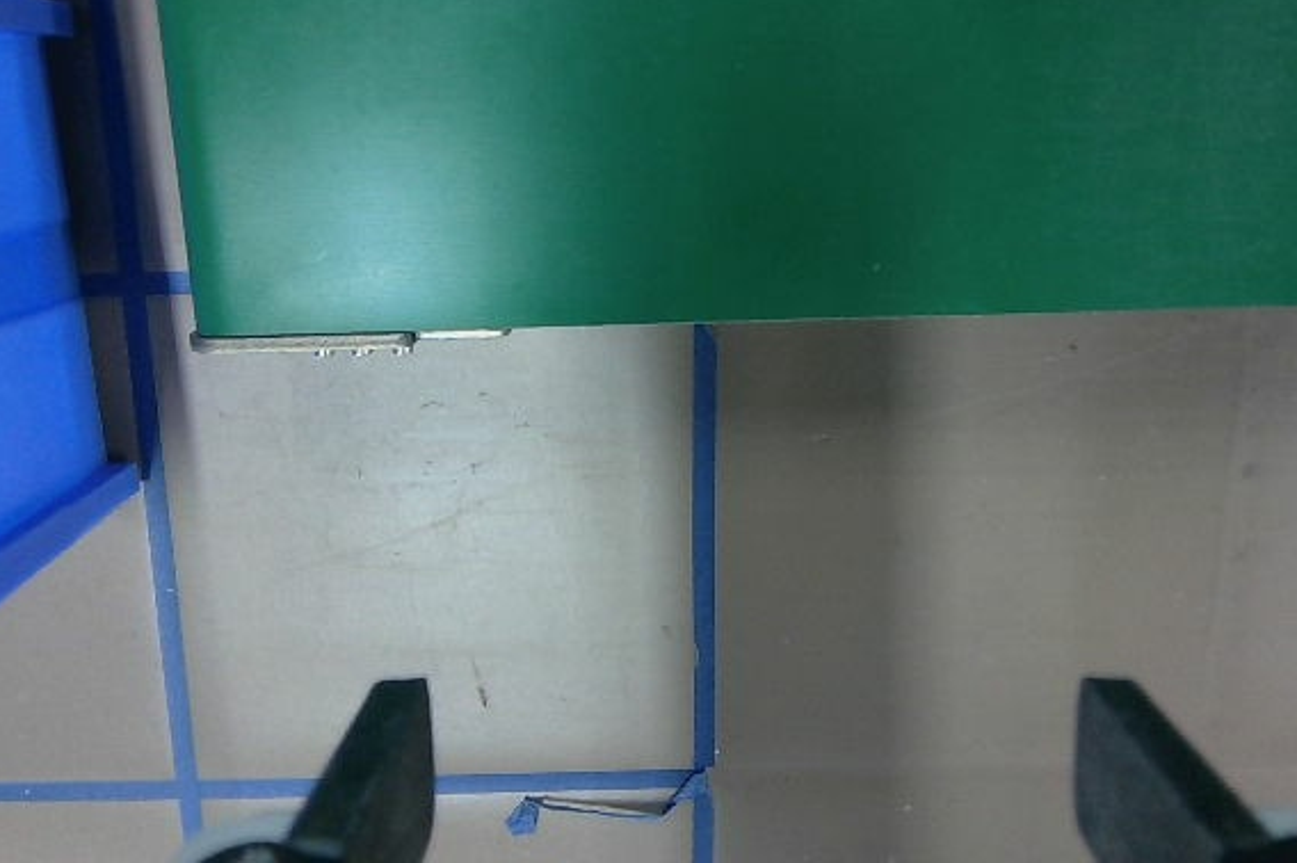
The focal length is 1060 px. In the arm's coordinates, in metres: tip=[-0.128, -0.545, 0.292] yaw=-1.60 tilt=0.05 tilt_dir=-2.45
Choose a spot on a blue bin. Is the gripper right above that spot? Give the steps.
Blue bin: pixel (33, 480)
Spot straight below the gripper: (690, 346)
Gap right in the image ~ -0.250 m
Gap up in the image ~ -0.034 m
Image right, in the arm's axes = (cos(yaw), sin(yaw)) = (cos(-1.60), sin(-1.60)) = (-0.029, -1.000)
Image up, in the arm's axes = (-sin(yaw), cos(yaw)) = (1.000, -0.029)
Move = gap right * image right + gap up * image up = -0.250 * (-0.029, -1.000) + (-0.034) * (1.000, -0.029) = (-0.027, 0.251) m
Target = tip + move = (-0.128, -0.545) + (-0.027, 0.251) = (-0.155, -0.294) m
Distance to move = sqrt((-0.027)**2 + 0.251**2) = 0.252 m
Lined up (within 0.02 m)? 0.252 >= 0.02, so no
